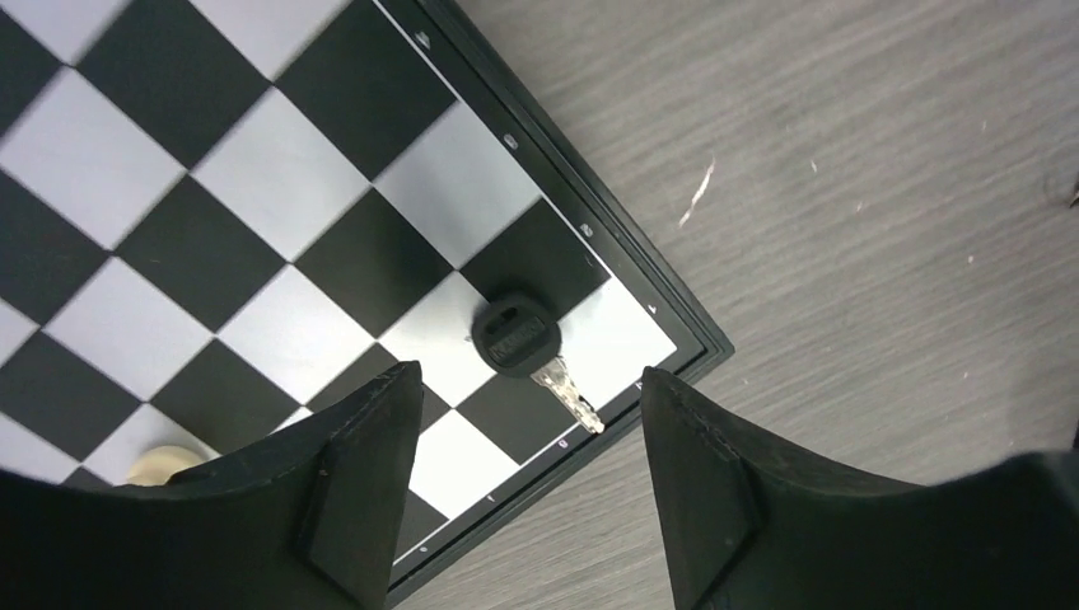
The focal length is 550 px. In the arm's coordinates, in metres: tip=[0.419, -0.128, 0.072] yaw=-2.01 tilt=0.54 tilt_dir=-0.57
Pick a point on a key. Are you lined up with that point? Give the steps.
Key: pixel (514, 327)
Going straight down, the gripper lands at: (522, 333)
Gap right in the picture ≈ -0.002 m
Gap up in the picture ≈ 0.002 m
Picture right, in the arm's axes = (cos(yaw), sin(yaw)) = (cos(-2.01), sin(-2.01)) = (-0.425, -0.905)
Picture up, in the arm's axes = (-sin(yaw), cos(yaw)) = (0.905, -0.425)
Move = gap right * picture right + gap up * picture up = -0.002 * (-0.425, -0.905) + 0.002 * (0.905, -0.425) = (0.003, 0.001) m
Goal = tip + move = (0.419, -0.128) + (0.003, 0.001) = (0.422, -0.127) m
Distance to move = sqrt(0.003^2 + 0.001^2) = 0.003 m
Lined up (within 0.02 m)? 0.003 < 0.02, so yes
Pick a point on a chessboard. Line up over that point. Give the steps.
Chessboard: pixel (294, 178)
Going straight down, the gripper lands at: (522, 333)
Gap right in the picture ≈ -0.065 m
Gap up in the picture ≈ 0.049 m
Picture right, in the arm's axes = (cos(yaw), sin(yaw)) = (cos(-2.01), sin(-2.01)) = (-0.425, -0.905)
Picture up, in the arm's axes = (-sin(yaw), cos(yaw)) = (0.905, -0.425)
Move = gap right * picture right + gap up * picture up = -0.065 * (-0.425, -0.905) + 0.049 * (0.905, -0.425) = (0.072, 0.038) m
Goal = tip + move = (0.419, -0.128) + (0.072, 0.038) = (0.491, -0.090) m
Distance to move = sqrt(0.072^2 + 0.038^2) = 0.081 m
Lined up to begin with (within 0.02 m)? 0.081 >= 0.02, so no
